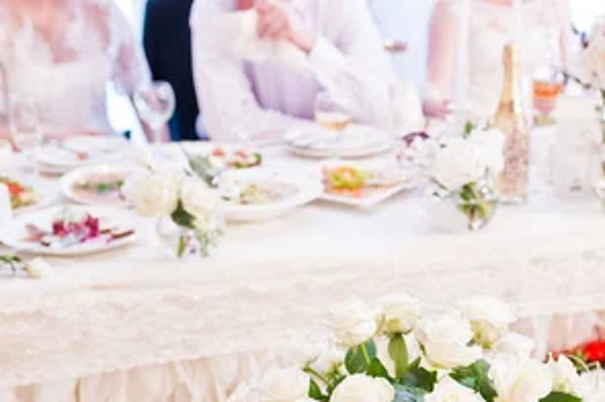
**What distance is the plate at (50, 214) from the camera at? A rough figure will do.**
The range from the camera to the plate at (50, 214) is 238cm.

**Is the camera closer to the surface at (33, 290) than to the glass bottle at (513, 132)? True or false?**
true

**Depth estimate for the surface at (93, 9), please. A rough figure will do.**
The surface at (93, 9) appears at a camera distance of 338cm.

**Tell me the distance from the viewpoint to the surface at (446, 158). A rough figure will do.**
From the lens, the surface at (446, 158) is about 233cm away.

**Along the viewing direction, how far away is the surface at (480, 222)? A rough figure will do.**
The distance from the camera to the surface at (480, 222) is 243cm.

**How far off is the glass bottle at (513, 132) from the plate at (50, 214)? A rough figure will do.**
The straight-line distance between the plate at (50, 214) and the glass bottle at (513, 132) is 72cm.

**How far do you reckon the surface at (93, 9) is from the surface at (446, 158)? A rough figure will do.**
The vector from the surface at (93, 9) to the surface at (446, 158) has a length of 140cm.

